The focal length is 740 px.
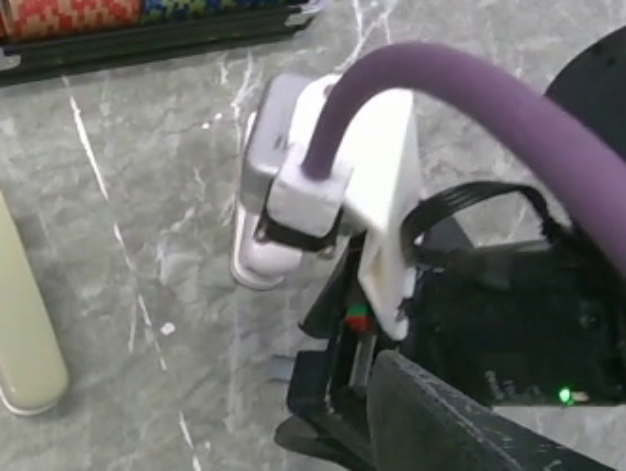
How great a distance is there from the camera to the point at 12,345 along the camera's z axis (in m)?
0.297

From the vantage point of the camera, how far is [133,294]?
0.368 metres

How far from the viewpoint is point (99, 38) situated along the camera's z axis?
379 millimetres

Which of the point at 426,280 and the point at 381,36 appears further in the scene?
the point at 381,36

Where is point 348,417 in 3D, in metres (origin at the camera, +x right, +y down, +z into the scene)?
(0.011, 0.057, 0.234)

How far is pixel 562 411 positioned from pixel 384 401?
33.9cm

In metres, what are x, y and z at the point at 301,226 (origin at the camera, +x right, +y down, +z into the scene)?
(-0.004, -0.002, 0.210)

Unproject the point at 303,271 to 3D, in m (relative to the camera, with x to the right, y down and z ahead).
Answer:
(-0.006, 0.020, 0.411)

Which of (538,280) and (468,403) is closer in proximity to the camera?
(468,403)

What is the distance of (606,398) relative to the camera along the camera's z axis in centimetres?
23.9

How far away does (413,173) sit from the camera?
0.788 ft

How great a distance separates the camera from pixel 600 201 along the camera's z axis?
87 mm

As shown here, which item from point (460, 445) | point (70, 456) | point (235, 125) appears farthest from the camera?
point (235, 125)

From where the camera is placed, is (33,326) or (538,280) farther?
(33,326)

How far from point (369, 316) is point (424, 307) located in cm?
2.2

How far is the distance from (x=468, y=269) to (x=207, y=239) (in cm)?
17.7

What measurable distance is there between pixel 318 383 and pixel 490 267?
0.068 meters

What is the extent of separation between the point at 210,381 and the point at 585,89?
24.0cm

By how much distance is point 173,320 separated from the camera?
0.372 meters

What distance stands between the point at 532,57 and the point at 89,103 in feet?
1.021

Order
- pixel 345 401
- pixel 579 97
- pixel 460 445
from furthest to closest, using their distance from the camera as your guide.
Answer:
pixel 345 401, pixel 579 97, pixel 460 445

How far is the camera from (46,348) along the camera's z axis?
30.3cm

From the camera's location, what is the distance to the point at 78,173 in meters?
0.380
